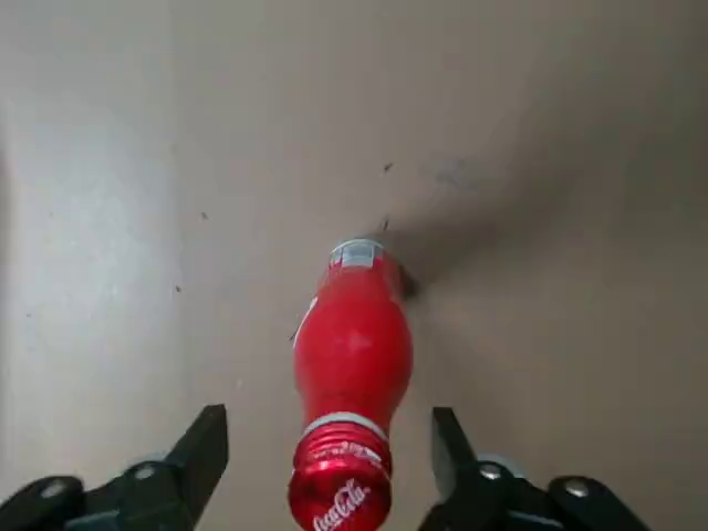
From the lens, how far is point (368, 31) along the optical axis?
0.243m

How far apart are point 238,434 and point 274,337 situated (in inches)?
3.49

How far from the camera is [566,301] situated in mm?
285

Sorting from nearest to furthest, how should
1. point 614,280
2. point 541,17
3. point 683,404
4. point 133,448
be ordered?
point 541,17
point 614,280
point 683,404
point 133,448

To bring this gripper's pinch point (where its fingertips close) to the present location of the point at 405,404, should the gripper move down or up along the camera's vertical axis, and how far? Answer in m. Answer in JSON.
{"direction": "down", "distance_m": 0.046}

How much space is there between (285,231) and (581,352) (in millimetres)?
218

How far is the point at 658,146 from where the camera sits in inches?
10.00

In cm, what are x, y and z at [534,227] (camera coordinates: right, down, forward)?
(11.4, -2.5, 27.1)

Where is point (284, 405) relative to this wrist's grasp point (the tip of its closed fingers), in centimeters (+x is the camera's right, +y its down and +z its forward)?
(-4.4, 4.8, 16.2)

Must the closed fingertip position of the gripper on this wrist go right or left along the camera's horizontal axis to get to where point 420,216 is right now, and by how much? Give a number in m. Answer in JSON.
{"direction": "right", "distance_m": 0.050}

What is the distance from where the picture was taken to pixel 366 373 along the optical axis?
0.146 metres

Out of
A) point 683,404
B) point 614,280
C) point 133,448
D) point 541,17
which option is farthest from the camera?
point 133,448

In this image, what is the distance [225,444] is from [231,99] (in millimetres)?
199

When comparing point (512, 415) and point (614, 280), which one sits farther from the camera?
point (512, 415)

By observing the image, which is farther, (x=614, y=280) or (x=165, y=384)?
(x=165, y=384)

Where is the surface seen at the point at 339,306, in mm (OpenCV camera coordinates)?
(-7, 16, 175)

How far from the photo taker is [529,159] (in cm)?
25.9

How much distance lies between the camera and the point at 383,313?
0.571ft

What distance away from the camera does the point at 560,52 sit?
0.793 ft

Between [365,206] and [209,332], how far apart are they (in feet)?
0.466

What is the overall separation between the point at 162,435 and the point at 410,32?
333mm

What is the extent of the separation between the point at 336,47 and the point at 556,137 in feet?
0.462

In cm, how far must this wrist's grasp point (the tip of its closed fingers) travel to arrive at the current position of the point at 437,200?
16.1

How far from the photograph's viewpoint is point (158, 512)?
8.1 centimetres

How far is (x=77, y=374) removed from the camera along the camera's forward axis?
318 mm

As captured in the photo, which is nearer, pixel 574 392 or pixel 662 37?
pixel 662 37

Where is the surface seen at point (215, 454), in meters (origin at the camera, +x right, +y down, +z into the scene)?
(-0.044, 0.058, 0.133)
